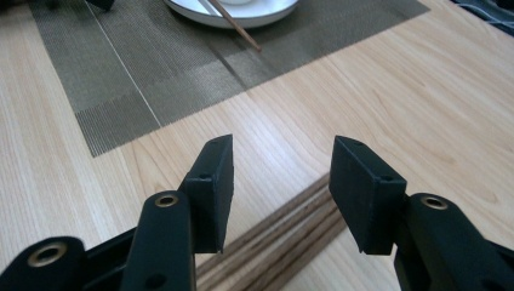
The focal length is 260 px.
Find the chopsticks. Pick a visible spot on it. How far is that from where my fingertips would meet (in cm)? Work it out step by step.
Where the fingertips would meet: at (277, 160), depth ≈ 11.2 cm
Chopsticks: at (285, 237), depth ≈ 18.2 cm
Forward = object depth - fingertip depth = 18.2 - 11.2 = 7.0 cm
Right of the fingertips ≈ 1.1 cm
Down from the fingertips ≈ 5.7 cm
Straight-line distance = √(forward² + right² + down²) = √(7.0² + 1.1² + 5.7²) = 9.1 cm
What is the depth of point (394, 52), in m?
0.308
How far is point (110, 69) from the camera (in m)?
0.252
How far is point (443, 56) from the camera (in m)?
0.314
